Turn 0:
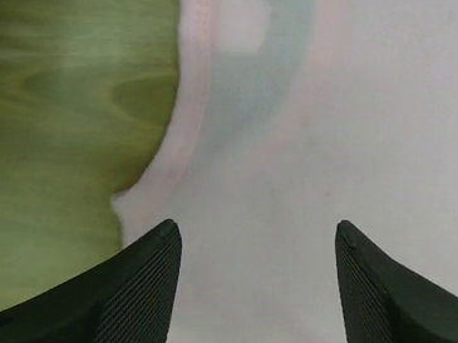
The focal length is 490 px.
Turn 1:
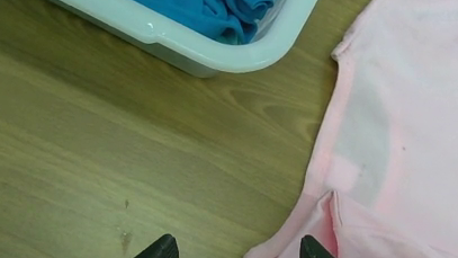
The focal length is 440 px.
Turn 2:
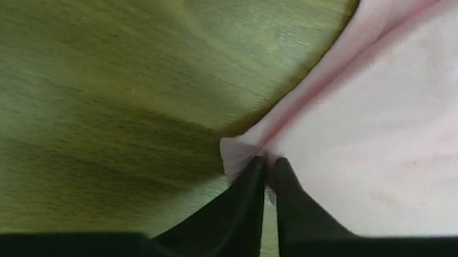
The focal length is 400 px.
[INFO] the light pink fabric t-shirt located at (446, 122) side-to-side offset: right by 3 inches
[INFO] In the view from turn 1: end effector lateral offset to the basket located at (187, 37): left by 1 inch
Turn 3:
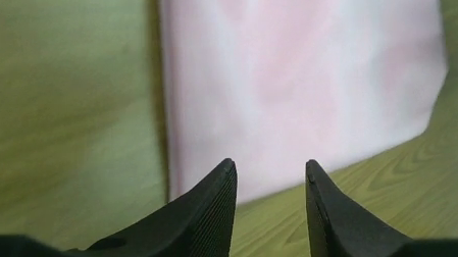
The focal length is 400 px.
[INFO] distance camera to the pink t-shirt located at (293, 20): 9 inches
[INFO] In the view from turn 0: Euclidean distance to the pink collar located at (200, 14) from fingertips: 4 inches
